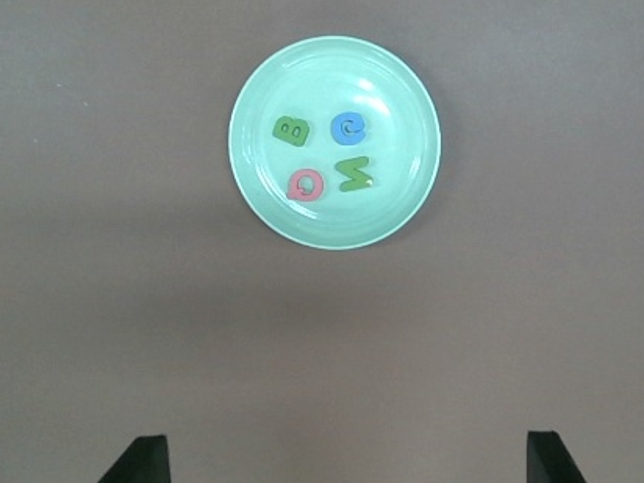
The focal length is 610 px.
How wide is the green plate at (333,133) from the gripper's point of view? about 19.8 centimeters
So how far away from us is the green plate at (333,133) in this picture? about 58.3 centimeters
